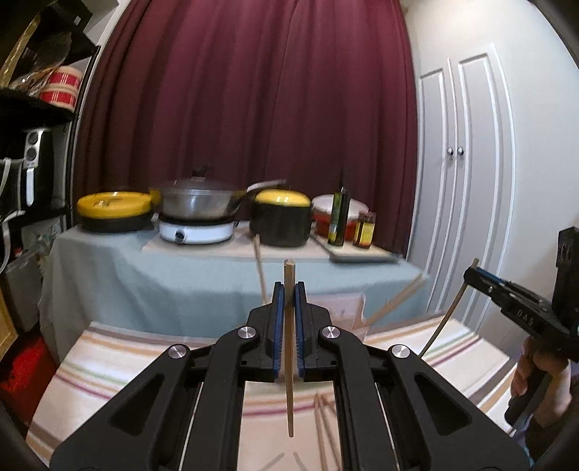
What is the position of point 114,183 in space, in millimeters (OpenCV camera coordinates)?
(-827, -240, 795)

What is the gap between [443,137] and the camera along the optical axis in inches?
34.72

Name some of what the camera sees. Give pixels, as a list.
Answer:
- wooden chopstick [290, 347]
- striped cloth [108, 366]

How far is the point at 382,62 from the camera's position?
2.941ft

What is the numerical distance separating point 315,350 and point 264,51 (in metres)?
1.246

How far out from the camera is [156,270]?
1.608 feet

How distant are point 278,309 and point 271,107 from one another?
1.031 metres

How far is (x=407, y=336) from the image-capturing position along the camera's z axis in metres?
0.475

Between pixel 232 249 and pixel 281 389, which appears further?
pixel 232 249

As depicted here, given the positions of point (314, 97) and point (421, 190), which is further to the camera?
point (421, 190)

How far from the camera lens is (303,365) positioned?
0.065m

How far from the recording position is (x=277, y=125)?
3.072 feet

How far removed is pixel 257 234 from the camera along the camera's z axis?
2.360ft

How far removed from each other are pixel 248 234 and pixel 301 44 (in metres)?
0.994

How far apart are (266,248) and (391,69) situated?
114.4cm

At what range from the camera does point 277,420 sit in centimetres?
24.8

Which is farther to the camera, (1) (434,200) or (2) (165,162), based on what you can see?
(1) (434,200)

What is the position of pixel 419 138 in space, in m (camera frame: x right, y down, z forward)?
(0.750, -0.557, 1.044)
